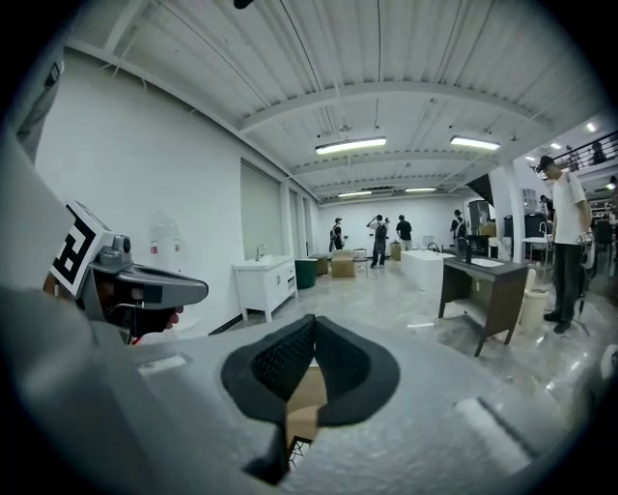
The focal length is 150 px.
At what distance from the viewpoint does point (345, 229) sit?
5.074 meters

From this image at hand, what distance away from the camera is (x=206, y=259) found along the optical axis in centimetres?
144.7

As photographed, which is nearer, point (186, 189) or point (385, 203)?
point (186, 189)

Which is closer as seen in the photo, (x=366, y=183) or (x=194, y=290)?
(x=194, y=290)

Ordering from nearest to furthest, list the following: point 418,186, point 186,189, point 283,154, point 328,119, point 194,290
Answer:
point 194,290 → point 186,189 → point 328,119 → point 283,154 → point 418,186

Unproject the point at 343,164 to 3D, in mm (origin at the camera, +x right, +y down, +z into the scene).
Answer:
(696, -1814, 3121)

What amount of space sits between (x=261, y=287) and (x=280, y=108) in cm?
232.4

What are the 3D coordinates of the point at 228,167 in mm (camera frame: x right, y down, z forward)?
(-1203, -1070, 1774)

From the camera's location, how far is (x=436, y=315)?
4.708ft

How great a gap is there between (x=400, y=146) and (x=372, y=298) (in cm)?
311.1

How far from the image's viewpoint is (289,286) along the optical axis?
2380mm

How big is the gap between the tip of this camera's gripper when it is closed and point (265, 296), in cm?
184.7

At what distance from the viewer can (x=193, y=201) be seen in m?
1.306

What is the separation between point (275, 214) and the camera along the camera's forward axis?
3.305 m

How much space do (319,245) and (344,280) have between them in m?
2.045

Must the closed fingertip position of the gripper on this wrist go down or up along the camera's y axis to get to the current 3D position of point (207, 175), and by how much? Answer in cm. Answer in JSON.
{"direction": "up", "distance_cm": 87.4}

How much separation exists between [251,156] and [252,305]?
2441mm

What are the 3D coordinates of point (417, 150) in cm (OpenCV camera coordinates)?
(234.6, -208.7, 254.8)

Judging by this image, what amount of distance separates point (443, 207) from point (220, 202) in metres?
6.513

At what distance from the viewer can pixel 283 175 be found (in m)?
3.390

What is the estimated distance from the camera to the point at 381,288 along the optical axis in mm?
2691

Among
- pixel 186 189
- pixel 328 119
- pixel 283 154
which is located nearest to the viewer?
pixel 186 189

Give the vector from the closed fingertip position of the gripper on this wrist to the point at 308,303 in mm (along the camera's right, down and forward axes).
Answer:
(-73, 968, 2280)

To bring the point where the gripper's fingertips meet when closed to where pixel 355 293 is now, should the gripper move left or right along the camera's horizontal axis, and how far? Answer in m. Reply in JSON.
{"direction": "right", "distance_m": 0.812}

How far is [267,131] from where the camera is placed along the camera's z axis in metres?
2.026

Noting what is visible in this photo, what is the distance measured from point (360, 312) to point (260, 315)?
1470mm

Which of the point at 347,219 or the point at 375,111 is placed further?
the point at 347,219
